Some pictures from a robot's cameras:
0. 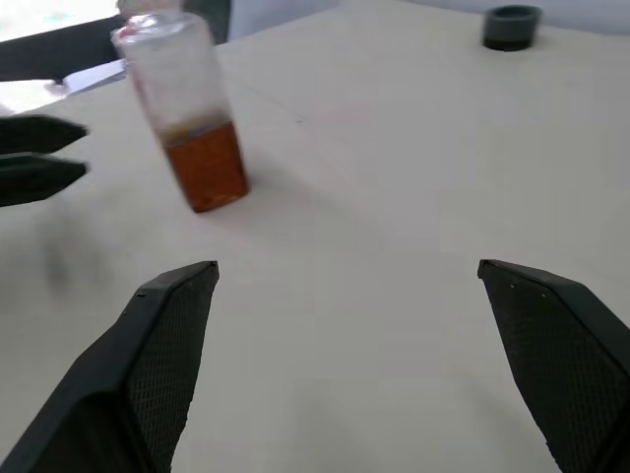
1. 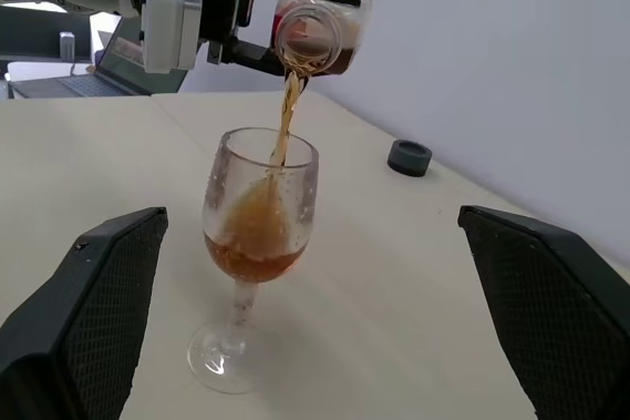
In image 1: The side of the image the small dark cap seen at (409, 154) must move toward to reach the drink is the left.
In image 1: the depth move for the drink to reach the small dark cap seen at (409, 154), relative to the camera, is farther
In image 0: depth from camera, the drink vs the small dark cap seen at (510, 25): closer
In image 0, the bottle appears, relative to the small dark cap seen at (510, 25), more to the left.
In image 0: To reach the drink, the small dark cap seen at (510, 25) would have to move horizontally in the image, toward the left.
